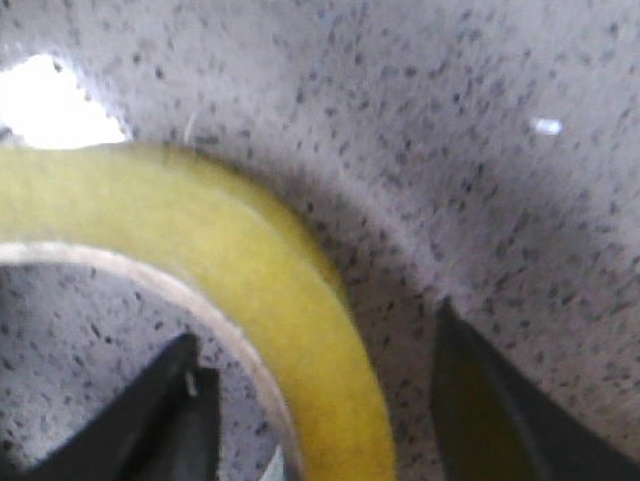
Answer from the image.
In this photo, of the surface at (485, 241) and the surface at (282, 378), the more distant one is the surface at (485, 241).
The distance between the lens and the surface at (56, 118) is 15 centimeters.
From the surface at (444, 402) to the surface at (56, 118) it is 10 centimeters.
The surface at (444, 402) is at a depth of 11 centimeters.
